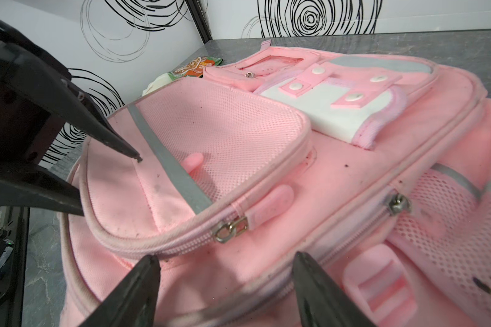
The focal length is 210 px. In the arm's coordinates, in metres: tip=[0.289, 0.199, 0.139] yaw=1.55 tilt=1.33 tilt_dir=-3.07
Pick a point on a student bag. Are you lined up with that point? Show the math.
Student bag: at (352, 159)
Spot straight below the gripper: (226, 267)
Error right in the picture ≈ 0.077 m
Error up in the picture ≈ 0.051 m
Picture right, in the arm's axes = (cos(yaw), sin(yaw)) = (cos(1.55), sin(1.55)) = (0.021, 1.000)
Picture up, in the arm's axes = (-sin(yaw), cos(yaw)) = (-1.000, 0.021)
Move = error right × picture right + error up × picture up = 0.077 × (0.021, 1.000) + 0.051 × (-1.000, 0.021) = (-0.049, 0.078) m
New position = tip + move = (0.289, 0.199) + (-0.049, 0.078) = (0.240, 0.277) m
Length of the move = √((-0.049)² + 0.078²) = 0.092 m
Lined up (within 0.02 m)? 0.092 ≥ 0.02, so no
